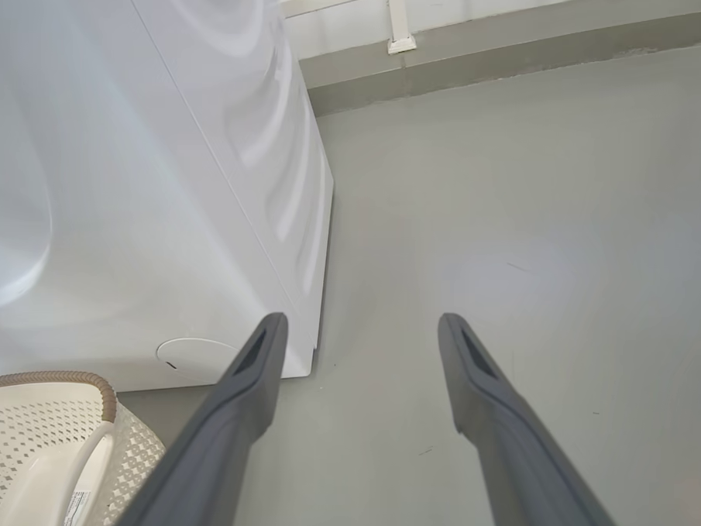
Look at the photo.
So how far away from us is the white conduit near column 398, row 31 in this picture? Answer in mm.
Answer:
Roughly 929mm from the viewpoint.
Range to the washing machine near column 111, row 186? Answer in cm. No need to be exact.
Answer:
It's 24cm away.
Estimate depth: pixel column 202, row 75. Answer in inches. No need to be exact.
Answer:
11in or so.
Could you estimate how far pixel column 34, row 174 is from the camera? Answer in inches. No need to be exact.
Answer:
10in from the camera.
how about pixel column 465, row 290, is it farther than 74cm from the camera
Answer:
No.
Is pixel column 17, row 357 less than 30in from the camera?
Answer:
Yes.
